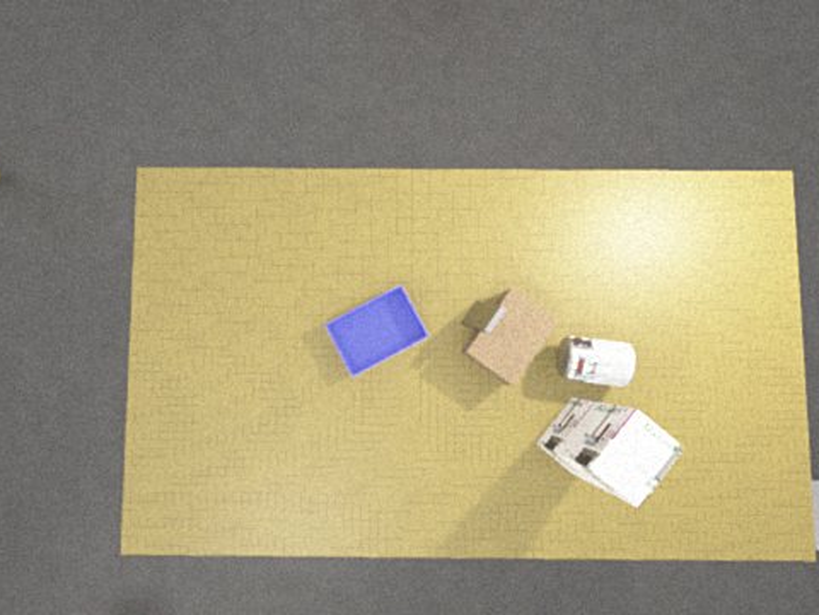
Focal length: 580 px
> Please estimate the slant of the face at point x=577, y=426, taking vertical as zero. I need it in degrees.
0
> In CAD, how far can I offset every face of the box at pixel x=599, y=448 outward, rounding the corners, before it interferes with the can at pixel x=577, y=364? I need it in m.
0.030
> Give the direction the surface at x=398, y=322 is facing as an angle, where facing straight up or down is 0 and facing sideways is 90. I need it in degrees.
0
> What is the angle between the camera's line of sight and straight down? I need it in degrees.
7
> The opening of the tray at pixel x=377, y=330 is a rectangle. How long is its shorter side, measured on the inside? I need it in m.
0.095
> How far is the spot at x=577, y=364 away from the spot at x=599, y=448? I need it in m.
0.190
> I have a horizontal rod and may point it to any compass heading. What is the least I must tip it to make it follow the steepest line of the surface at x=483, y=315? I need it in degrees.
71
